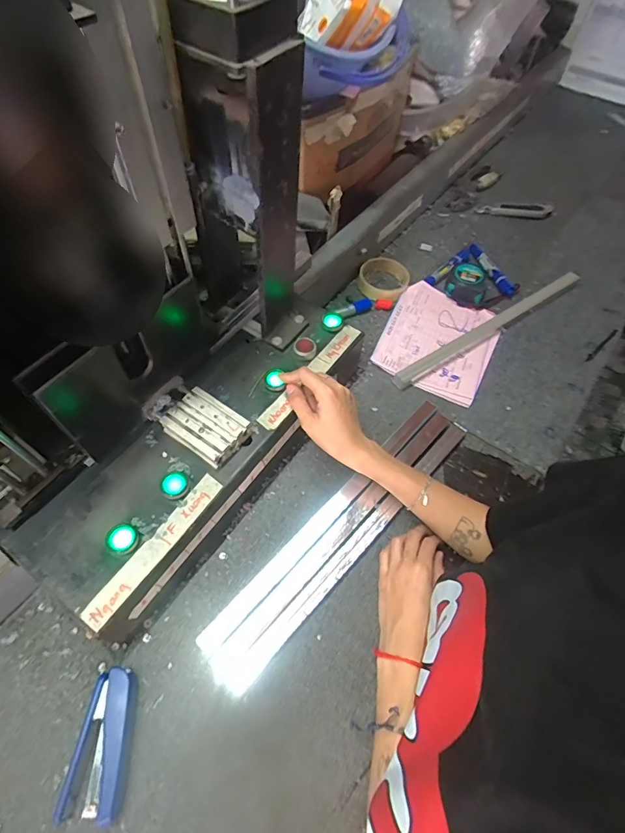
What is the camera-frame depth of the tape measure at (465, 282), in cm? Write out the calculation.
Edge pixels: (466, 262), (466, 307)
True size parallel to the image plane: about 7.6 cm
Apparent size = 307 - 262 = 45 px
Focal length: about 420 px
Distance = focal length * true size / apparent size = 420 * 7.6 / 45 = 70.9 cm
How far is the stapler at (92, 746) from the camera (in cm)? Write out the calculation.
Edge pixels: (128, 668), (85, 819)
True size parallel to the image plane: about 14.3 cm
Apparent size = sqrt((128 - 85)^2 + (819 - 668)^2) = 157 px
Distance = focal length * true size / apparent size = 420 * 14.3 / 157 = 38.3 cm
